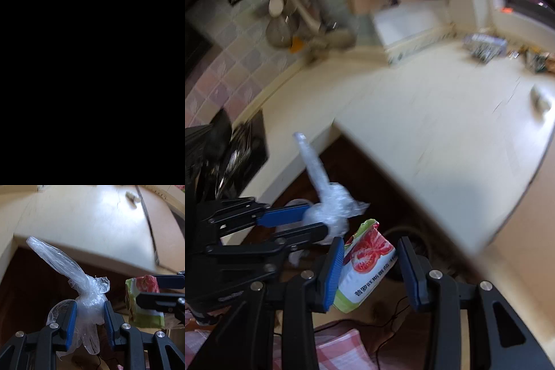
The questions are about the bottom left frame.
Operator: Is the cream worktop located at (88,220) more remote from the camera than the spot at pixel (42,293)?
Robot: nope
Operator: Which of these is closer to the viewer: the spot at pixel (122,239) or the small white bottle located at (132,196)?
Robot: The nearer one is the spot at pixel (122,239).
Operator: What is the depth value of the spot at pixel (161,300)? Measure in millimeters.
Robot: The spot at pixel (161,300) sits about 93 millimeters away.
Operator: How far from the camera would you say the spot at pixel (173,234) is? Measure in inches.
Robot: 11 inches, roughly.
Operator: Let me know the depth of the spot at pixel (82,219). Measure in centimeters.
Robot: It's roughly 22 centimeters from the lens.
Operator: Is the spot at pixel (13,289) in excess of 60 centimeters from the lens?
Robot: nope
